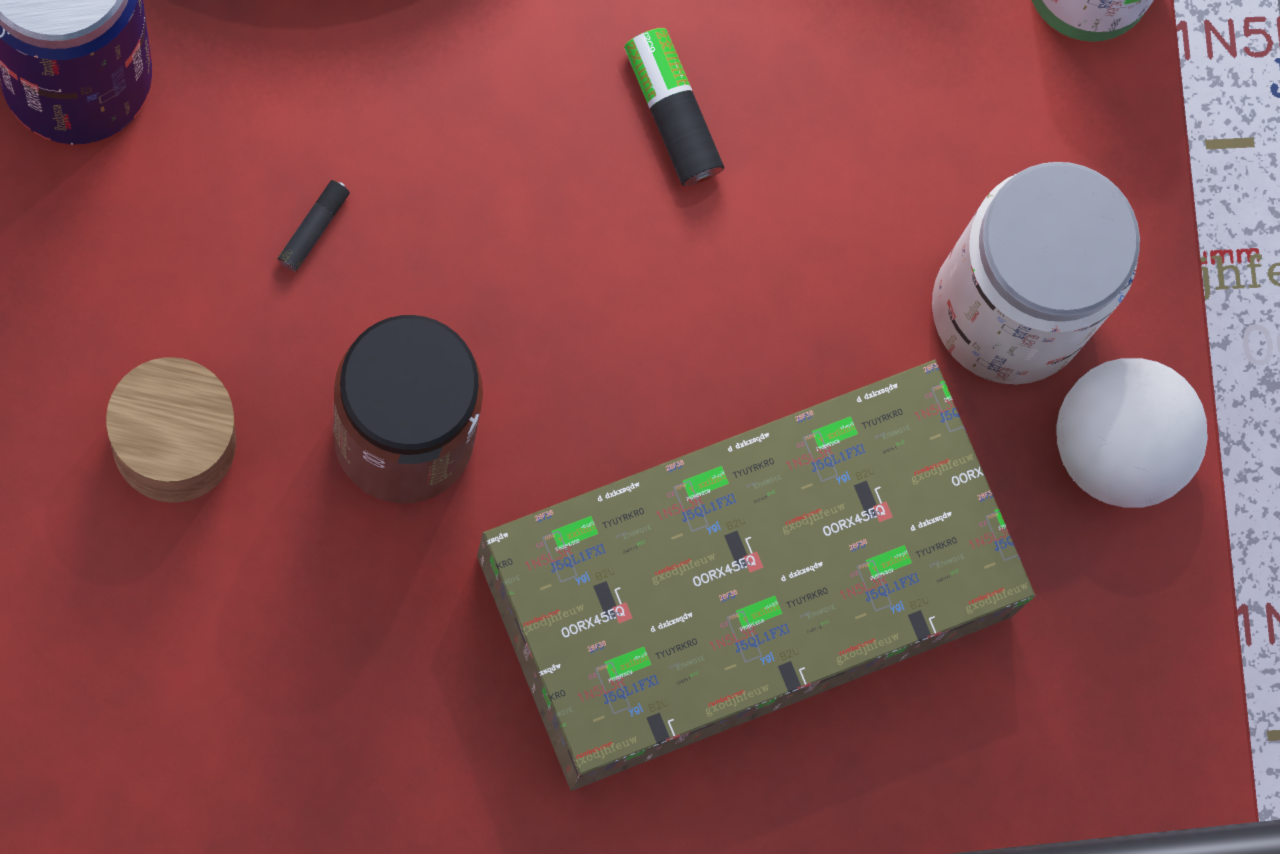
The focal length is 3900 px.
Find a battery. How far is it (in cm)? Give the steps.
Pixel: (313, 225)
Opposite edges: (285, 266), (342, 183)
Span in pixels = √((342 − 285)² + (266 − 183)²) = 101 px
True span ≈ 4.5 cm
Distance = focal length × true span ÷ span in pixels = 3900 × 4.5 ÷ 101 = 173.8 cm
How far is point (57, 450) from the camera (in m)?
1.727
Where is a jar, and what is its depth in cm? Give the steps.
Pixel: (406, 409)
Opposite edges: (334, 406), (480, 411)
Span in pixels = √((480 − 334)² + (411 − 406)²) = 146 px
True span ≈ 6.2 cm
Distance = focal length × true span ÷ span in pixels = 3900 × 6.2 ÷ 146 = 165.6 cm
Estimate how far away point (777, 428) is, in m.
1.693
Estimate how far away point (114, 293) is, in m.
1.744
